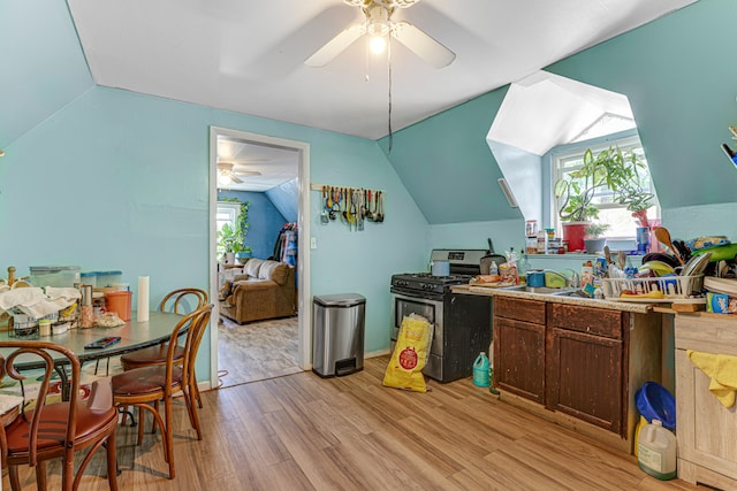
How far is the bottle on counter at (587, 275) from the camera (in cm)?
252.5
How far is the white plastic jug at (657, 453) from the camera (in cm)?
186.2
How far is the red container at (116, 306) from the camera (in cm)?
225.4
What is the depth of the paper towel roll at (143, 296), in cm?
232.2
